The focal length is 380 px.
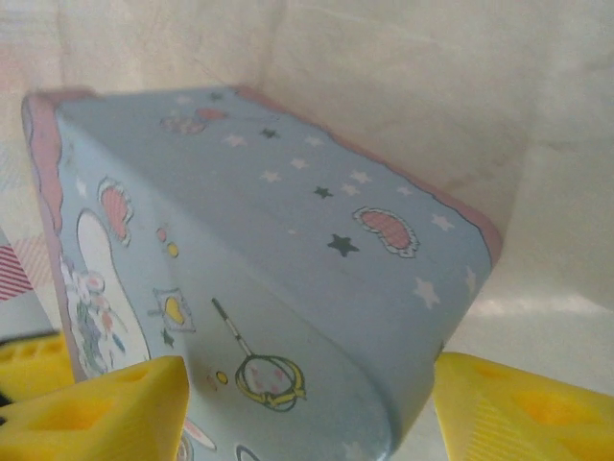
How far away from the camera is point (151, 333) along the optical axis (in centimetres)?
10.6

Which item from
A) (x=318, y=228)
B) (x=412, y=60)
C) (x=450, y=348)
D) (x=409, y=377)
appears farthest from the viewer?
(x=450, y=348)

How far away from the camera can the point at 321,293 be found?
71 mm

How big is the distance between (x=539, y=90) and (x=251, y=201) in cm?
7.5

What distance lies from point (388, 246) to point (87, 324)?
0.115m

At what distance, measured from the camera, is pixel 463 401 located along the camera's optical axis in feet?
0.251

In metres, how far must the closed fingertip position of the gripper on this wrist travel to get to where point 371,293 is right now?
0.032

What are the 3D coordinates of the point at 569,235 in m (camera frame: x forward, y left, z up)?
(0.098, -0.070, -0.001)

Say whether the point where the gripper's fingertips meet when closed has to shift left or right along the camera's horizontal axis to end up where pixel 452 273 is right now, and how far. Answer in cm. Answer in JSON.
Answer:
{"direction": "right", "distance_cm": 3.3}

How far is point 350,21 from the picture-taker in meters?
0.114

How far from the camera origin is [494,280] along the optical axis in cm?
11.5

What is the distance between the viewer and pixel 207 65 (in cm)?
16.1

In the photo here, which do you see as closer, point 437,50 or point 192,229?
point 192,229

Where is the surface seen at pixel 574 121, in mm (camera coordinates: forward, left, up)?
(89, -65, 26)

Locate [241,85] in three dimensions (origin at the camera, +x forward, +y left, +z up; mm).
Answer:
(151, 25, 59)

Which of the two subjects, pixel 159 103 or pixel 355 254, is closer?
pixel 355 254

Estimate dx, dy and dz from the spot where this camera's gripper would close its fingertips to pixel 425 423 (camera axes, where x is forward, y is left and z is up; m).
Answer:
(0.062, -0.049, -0.044)

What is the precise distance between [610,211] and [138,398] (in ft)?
0.373

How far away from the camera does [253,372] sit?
0.081 meters

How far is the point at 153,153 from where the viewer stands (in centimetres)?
9.3

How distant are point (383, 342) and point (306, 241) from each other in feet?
0.088

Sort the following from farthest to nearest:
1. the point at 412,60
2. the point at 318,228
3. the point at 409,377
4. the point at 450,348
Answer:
the point at 450,348, the point at 412,60, the point at 318,228, the point at 409,377

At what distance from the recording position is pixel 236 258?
0.240 ft

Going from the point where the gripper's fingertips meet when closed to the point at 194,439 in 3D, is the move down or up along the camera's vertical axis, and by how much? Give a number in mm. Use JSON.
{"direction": "down", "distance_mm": 27}

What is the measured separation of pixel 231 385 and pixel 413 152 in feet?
0.277

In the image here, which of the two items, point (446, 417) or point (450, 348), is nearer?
point (446, 417)
